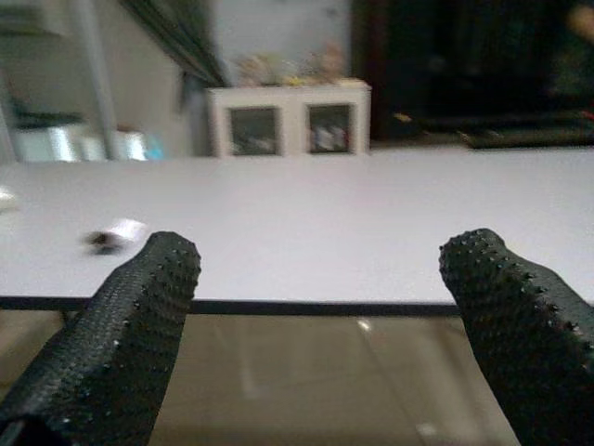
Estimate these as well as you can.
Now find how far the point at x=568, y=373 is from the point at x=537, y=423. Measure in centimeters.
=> 1.3cm
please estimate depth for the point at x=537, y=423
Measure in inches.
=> 2.7in
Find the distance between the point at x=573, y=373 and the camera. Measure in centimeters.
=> 6.0cm
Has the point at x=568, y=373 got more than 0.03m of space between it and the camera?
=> yes
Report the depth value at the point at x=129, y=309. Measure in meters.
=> 0.067m
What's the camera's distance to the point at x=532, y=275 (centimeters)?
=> 7.5cm
